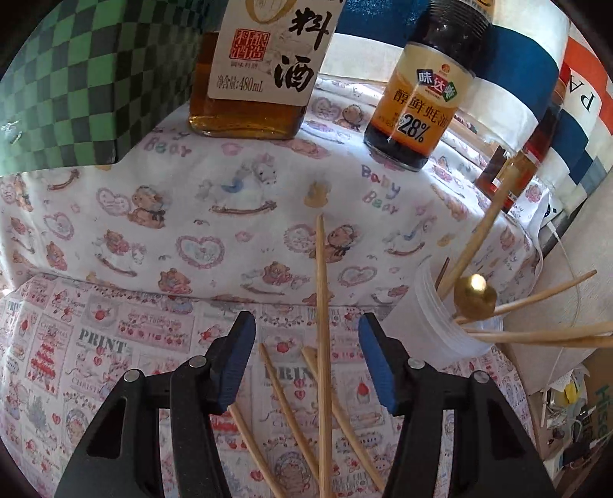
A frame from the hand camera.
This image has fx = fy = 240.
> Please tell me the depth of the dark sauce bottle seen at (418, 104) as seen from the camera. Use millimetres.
The depth is 129 mm.
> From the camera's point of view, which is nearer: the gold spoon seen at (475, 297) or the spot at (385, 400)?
Should be the spot at (385, 400).
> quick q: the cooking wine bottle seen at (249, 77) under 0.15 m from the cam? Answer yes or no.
yes
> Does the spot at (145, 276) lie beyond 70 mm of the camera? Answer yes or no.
yes
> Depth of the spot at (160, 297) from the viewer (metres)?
Maybe 0.187 m.
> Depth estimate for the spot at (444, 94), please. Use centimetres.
The depth is 11.6 cm.
